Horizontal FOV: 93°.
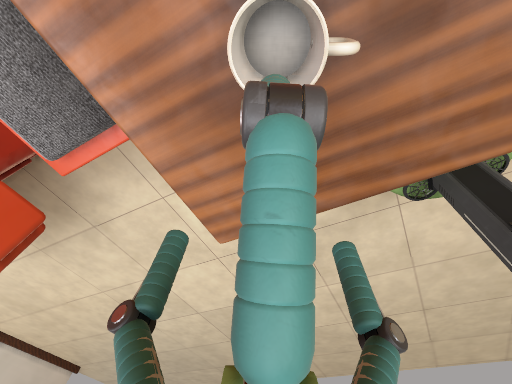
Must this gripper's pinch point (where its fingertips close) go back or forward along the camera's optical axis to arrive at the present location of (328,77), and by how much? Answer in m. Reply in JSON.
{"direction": "forward", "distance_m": 0.182}

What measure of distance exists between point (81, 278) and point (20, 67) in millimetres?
2002

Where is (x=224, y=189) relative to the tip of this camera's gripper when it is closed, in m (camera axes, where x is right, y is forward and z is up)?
(-0.060, 0.301, 0.011)

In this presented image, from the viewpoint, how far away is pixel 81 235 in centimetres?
167.7

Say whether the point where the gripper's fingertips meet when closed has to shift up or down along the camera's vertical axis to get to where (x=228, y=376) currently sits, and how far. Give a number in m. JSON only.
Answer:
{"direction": "down", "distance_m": 0.023}

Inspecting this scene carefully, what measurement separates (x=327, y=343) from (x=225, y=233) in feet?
8.22

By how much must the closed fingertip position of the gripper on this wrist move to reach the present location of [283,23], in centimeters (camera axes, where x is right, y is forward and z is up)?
(2.7, 14.6, 19.9)

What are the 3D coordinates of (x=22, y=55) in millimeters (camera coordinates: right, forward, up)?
(-494, 513, 289)

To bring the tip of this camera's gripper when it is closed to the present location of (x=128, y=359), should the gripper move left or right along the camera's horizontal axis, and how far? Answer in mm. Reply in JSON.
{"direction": "left", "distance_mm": 50}

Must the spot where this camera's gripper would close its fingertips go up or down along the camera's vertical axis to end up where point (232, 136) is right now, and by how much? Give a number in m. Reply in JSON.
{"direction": "up", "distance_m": 0.091}

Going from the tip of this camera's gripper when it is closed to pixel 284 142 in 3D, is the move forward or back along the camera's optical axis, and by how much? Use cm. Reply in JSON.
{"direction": "back", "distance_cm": 9.0}

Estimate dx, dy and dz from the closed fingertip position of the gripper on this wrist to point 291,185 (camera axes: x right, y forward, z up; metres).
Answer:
(0.002, -0.091, 0.008)

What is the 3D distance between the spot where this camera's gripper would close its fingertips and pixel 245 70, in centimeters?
19.7

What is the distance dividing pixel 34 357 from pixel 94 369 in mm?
750

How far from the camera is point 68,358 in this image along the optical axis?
10.404 ft

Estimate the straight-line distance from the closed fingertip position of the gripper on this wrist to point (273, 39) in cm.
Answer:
24.4

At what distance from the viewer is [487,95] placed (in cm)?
31.3

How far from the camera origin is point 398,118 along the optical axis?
0.34m

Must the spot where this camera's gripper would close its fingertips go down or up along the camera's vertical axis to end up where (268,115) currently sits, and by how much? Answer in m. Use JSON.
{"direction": "up", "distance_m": 0.021}

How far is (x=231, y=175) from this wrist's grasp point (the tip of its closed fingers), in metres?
0.29
